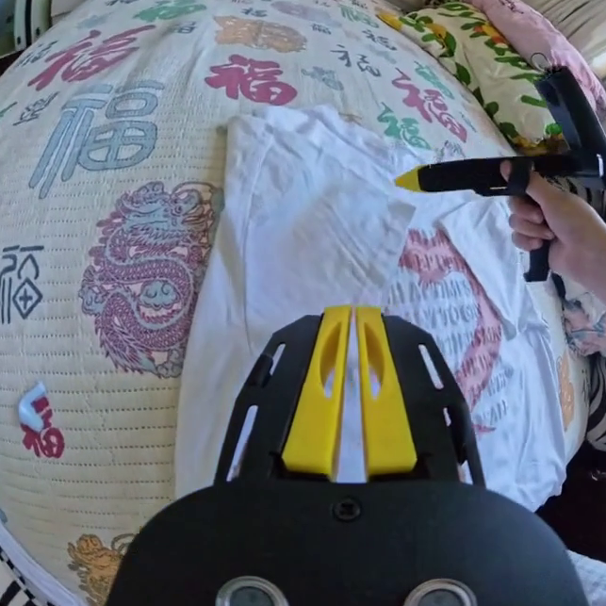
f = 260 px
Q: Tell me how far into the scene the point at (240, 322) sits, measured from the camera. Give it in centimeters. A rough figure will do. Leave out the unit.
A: 23
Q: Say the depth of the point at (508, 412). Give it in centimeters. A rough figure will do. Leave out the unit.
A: 29
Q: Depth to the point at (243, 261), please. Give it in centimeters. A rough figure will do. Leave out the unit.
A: 24
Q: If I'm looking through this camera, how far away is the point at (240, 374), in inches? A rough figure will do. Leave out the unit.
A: 8
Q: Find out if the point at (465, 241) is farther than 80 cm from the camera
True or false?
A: False.
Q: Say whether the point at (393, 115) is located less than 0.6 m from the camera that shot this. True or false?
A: True.
